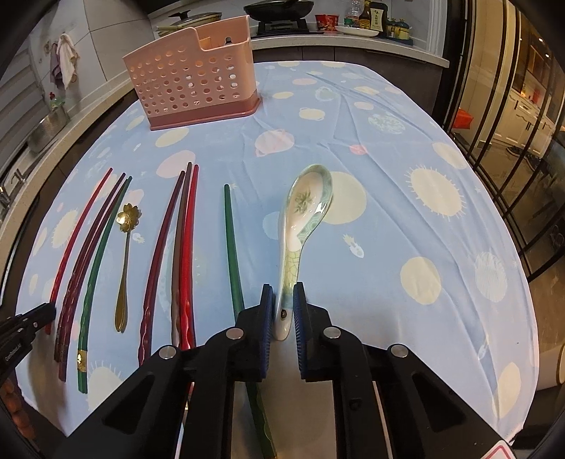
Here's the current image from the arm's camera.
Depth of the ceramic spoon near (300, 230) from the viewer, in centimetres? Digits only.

14.7

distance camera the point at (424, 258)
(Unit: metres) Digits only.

0.134

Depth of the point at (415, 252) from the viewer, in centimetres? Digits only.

13.7

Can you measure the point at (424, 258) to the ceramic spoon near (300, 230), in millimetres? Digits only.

93

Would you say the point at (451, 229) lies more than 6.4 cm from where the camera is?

yes

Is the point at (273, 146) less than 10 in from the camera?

yes

